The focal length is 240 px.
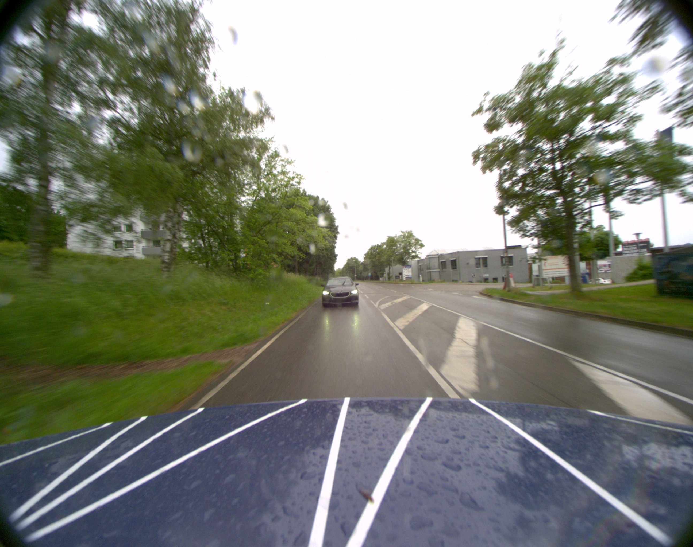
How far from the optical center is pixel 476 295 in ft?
49.7

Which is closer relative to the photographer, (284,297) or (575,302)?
(575,302)

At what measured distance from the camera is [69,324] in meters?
5.14

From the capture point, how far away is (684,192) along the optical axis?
8185 millimetres

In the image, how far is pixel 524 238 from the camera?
10.5 meters

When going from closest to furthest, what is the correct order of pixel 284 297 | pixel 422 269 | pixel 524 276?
pixel 284 297
pixel 524 276
pixel 422 269

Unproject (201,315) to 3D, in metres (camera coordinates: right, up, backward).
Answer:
(-5.05, -1.35, -8.42)

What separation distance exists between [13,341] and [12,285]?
68.6 inches

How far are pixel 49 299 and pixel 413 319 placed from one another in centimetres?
920

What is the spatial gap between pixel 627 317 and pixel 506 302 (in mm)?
4992

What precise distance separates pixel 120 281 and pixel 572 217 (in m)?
16.1

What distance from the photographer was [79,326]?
5.14 m

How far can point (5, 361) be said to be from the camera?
4.06 metres

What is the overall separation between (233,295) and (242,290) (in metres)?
1.25

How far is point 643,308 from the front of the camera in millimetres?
7381

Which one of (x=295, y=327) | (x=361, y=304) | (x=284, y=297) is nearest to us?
(x=295, y=327)

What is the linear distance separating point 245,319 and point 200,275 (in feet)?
16.3

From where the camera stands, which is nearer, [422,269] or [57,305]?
[57,305]

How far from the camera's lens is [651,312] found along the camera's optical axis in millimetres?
6784

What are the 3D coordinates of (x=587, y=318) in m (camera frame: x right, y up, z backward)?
(7.30, -1.28, -7.43)

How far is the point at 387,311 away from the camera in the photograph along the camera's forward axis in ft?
33.7

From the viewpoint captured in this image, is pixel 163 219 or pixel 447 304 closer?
pixel 163 219

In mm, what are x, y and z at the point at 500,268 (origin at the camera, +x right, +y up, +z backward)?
(26276, 1297, -41932)
